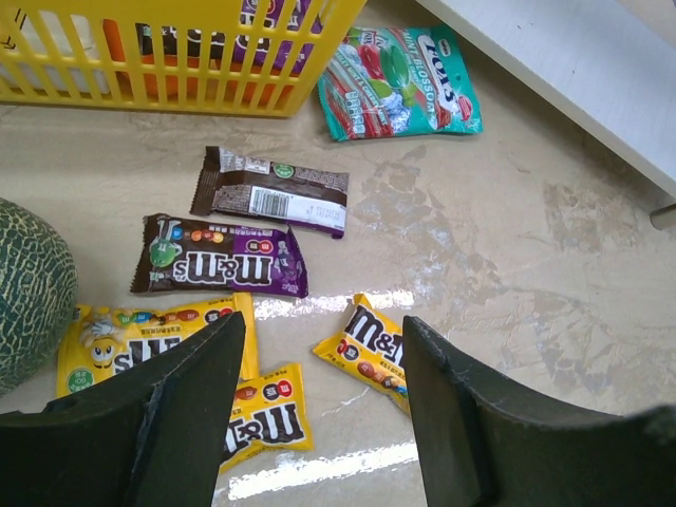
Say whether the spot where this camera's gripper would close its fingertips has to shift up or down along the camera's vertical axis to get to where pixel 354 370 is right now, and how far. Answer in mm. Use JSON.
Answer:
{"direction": "down", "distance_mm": 62}

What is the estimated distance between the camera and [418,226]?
394 mm

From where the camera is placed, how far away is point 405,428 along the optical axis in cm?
33.6

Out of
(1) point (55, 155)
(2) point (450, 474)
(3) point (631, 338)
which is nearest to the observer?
(2) point (450, 474)

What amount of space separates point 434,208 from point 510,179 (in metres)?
0.108

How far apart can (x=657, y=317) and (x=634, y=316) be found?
0.115 ft

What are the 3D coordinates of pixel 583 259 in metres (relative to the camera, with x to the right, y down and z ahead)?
(0.262, 0.003, 0.447)

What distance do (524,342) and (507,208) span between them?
0.139 meters

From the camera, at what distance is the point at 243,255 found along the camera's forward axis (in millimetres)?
314

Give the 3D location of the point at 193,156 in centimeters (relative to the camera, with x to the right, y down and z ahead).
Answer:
(-12.7, -8.4, 34.4)

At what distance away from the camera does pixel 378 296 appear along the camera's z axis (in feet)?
1.184

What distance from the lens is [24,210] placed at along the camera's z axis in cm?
22.5

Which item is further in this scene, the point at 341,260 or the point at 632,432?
the point at 341,260

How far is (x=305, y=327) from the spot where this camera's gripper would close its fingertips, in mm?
189

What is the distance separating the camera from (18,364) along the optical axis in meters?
0.204

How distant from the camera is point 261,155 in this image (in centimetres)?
36.4

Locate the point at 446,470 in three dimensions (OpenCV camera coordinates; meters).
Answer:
(0.022, 0.047, 0.089)

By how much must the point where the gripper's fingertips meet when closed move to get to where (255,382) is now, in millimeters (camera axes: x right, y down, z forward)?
(-56, 66, 147)

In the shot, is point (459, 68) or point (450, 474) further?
point (459, 68)

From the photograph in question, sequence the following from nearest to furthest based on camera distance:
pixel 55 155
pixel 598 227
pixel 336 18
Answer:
pixel 336 18 < pixel 55 155 < pixel 598 227

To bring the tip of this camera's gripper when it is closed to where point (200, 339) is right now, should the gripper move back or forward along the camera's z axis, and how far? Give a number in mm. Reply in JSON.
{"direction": "back", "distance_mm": 34}

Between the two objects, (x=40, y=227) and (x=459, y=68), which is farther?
(x=459, y=68)

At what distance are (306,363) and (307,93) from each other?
22.1 cm

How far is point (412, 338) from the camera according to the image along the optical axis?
128 millimetres

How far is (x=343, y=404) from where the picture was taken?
32.6cm

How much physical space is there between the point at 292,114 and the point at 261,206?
0.096 m

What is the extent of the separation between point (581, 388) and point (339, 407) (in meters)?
0.249
